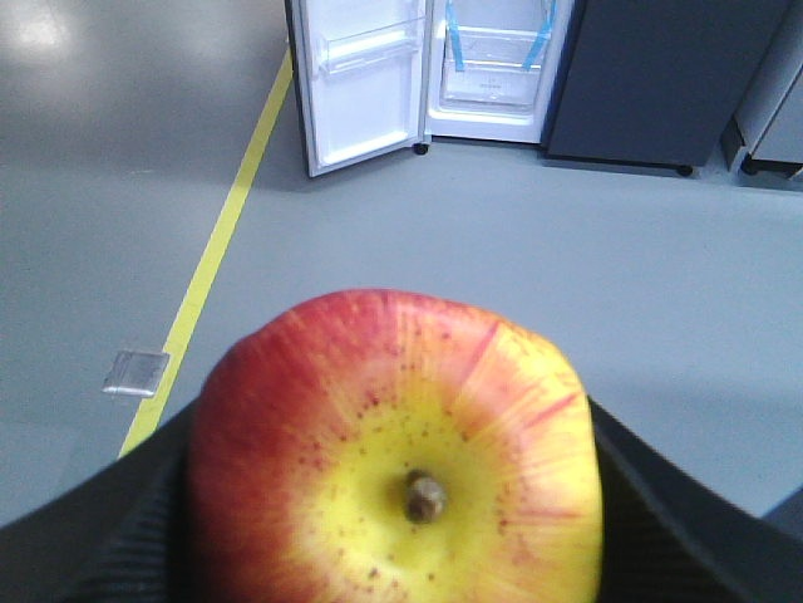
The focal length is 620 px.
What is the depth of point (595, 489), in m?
0.091
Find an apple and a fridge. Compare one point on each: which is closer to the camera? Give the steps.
Apple: pixel (392, 442), depth ≈ 9.0 cm
Fridge: pixel (394, 74), depth ≈ 167.8 cm
Comparison: 9.0 < 167.8
Closer to the camera: apple
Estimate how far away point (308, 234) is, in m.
1.708
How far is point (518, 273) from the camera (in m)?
1.634
